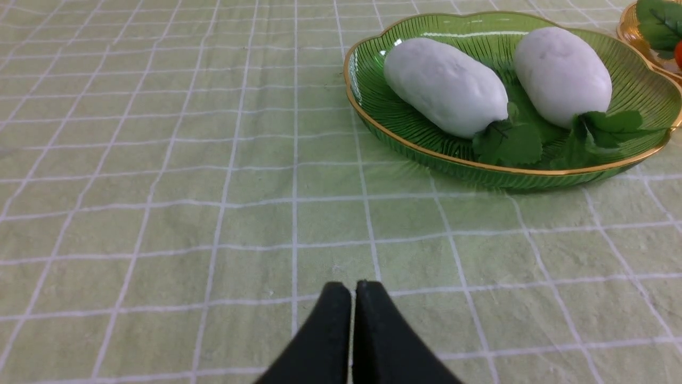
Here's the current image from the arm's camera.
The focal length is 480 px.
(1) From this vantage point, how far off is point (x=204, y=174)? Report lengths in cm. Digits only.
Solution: 34.6
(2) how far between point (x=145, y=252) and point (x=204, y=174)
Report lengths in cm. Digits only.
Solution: 7.7
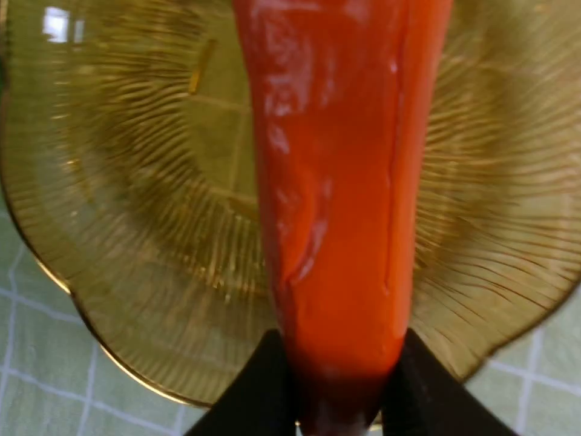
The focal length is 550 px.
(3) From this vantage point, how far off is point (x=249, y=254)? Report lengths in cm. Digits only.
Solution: 24.8
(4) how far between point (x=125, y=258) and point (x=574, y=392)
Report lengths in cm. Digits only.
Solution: 19.8
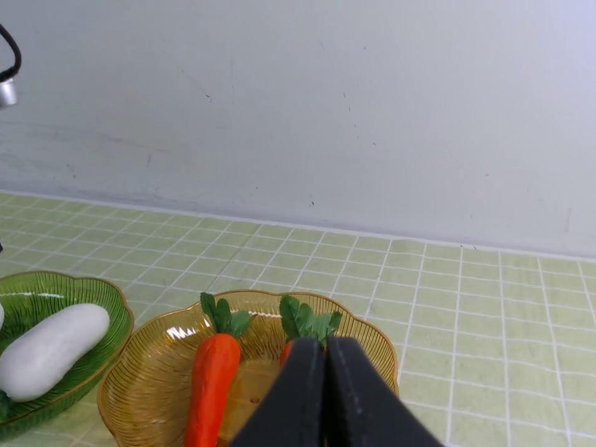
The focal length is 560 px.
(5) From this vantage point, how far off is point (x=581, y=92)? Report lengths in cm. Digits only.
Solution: 66.2
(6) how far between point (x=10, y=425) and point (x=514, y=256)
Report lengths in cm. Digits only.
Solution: 61.0
